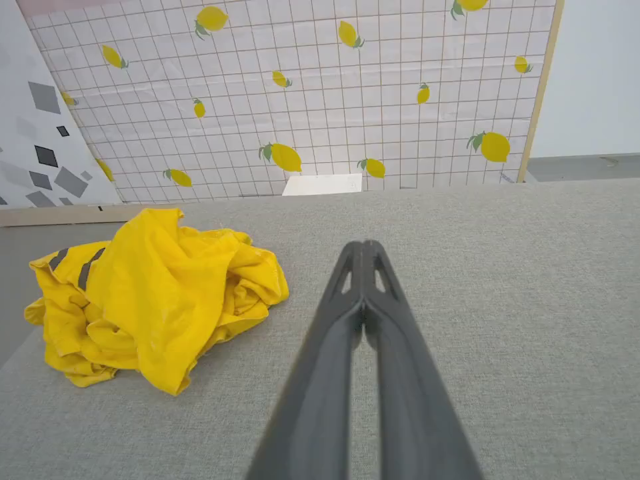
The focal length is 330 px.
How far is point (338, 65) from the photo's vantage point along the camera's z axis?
771 millimetres

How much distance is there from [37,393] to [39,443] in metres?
0.049

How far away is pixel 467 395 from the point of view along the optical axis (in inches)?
8.00

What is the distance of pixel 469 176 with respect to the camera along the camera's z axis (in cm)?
90.6

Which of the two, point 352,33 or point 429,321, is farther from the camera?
point 352,33

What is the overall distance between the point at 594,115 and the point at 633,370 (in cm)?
109.0

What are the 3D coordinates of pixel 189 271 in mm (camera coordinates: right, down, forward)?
(-91, 22, 236)

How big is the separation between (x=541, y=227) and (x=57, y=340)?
1.471 ft

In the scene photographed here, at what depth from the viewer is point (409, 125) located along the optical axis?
84.0 centimetres

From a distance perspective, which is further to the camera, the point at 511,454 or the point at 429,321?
the point at 429,321

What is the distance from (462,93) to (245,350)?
0.802m

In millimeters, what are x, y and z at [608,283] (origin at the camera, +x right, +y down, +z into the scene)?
(243, 37, 249)

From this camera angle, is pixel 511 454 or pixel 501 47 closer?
pixel 511 454

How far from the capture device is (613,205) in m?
0.335

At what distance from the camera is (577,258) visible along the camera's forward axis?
10.88 inches

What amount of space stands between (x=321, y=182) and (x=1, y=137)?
97.6 centimetres

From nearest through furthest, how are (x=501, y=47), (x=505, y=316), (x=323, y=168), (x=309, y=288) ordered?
1. (x=505, y=316)
2. (x=309, y=288)
3. (x=501, y=47)
4. (x=323, y=168)

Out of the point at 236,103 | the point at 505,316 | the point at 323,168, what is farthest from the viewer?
the point at 323,168

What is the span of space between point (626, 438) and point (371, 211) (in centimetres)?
29.4

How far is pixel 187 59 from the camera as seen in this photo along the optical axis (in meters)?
0.803

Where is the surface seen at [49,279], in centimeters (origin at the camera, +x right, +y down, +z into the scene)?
(-23.8, 3.5, 30.2)

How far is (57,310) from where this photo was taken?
28.4 cm

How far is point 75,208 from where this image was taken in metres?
1.163
